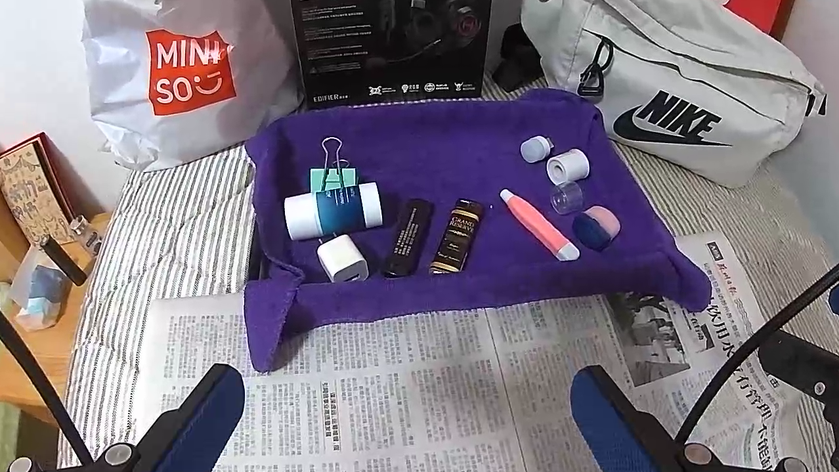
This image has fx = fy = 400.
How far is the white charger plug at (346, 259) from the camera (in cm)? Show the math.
True size ≈ 2.9 cm
Endpoints: (324, 271), (360, 252)
Size in pixels = √((360 − 324)² + (271 − 252)²) = 41 px
Distance from the camera = focal length × true size / size in pixels = 400 × 2.9 / 41 = 28.3 cm
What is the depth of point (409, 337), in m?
0.281
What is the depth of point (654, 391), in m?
0.247
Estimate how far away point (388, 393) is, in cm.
25.7
